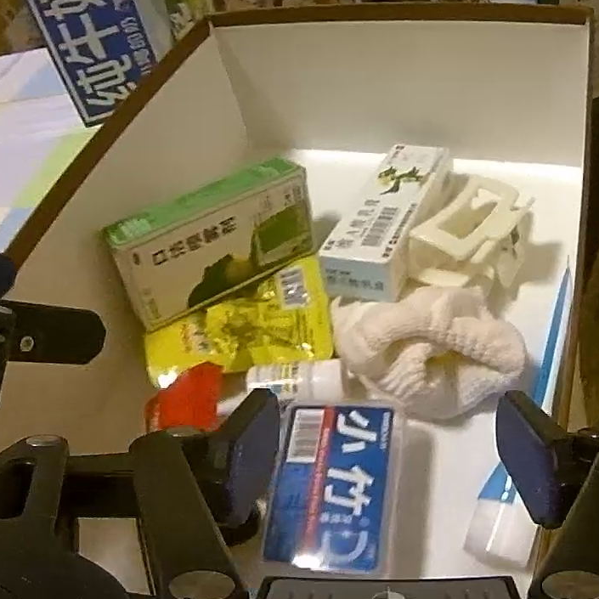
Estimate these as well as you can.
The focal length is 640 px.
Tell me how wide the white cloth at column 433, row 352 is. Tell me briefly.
About 8.2 cm, judging by the image.
